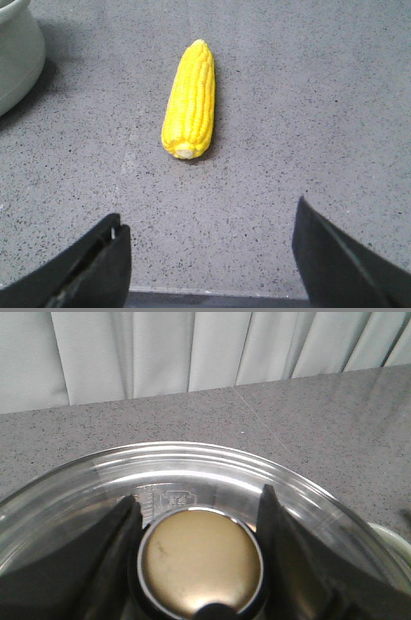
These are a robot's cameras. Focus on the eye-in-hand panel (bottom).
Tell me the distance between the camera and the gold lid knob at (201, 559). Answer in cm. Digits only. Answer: 9.6
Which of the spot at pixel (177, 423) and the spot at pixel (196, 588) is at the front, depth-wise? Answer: spot at pixel (196, 588)
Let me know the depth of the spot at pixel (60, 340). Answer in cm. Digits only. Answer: 39.8
